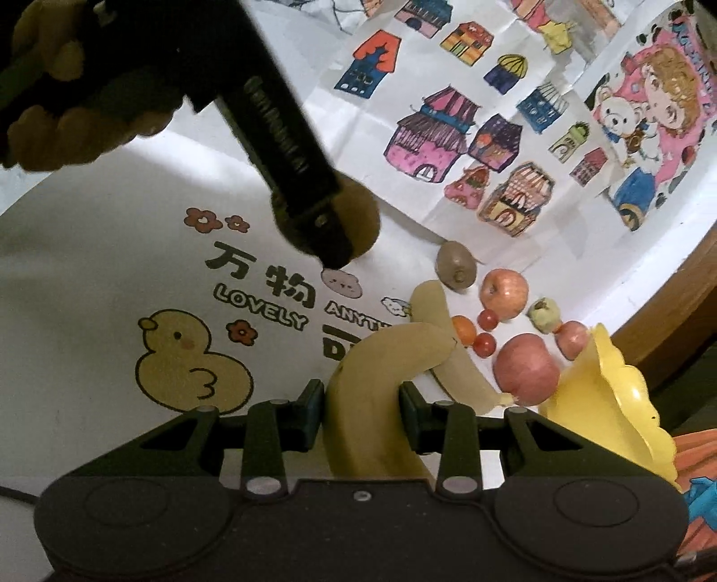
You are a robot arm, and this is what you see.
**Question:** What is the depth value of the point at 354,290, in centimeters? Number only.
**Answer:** 28.5

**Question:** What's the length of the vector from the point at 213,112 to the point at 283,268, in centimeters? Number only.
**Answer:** 20.5

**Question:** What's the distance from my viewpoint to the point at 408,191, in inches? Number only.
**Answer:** 14.1

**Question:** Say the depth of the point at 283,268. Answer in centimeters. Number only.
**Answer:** 25.3

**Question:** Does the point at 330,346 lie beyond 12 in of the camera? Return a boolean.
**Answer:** False

